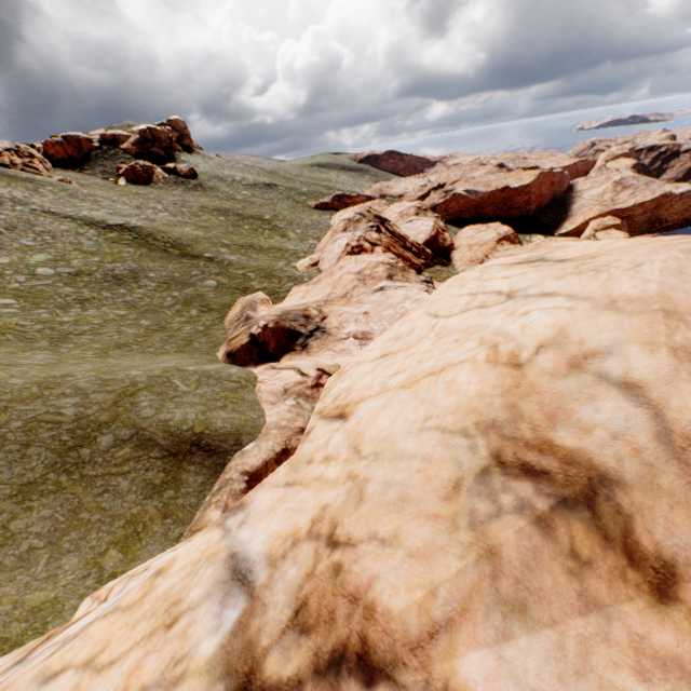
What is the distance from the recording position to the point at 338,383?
607 centimetres

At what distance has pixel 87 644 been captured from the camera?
3340 millimetres

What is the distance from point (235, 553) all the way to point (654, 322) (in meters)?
4.78

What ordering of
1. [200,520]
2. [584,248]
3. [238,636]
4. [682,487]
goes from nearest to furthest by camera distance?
[682,487], [238,636], [584,248], [200,520]

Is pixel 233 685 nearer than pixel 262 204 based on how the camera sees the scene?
Yes

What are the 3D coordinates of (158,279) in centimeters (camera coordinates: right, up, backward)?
(-1801, 638, -3322)

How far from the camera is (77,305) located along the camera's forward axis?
88.2 feet

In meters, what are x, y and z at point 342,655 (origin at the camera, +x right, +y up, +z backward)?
(-0.02, -2.22, -2.47)

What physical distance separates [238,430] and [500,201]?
245 feet

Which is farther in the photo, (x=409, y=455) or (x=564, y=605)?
(x=409, y=455)

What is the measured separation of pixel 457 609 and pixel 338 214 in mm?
66442

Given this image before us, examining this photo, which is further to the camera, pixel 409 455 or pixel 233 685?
pixel 409 455

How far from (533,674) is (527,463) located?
4.54 ft

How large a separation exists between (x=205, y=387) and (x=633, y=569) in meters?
19.1

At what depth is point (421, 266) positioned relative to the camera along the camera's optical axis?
4675 cm

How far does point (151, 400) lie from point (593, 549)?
17.6m

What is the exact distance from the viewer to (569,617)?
91.0 inches

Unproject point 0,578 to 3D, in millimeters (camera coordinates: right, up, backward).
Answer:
(-9438, -6366, -9453)

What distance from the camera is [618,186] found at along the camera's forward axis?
70.9 meters

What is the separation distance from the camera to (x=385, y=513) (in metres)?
3.21

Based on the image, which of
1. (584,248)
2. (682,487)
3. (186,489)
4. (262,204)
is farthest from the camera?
(262,204)

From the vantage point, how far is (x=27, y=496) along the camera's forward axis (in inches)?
456

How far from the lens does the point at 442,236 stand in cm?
5350
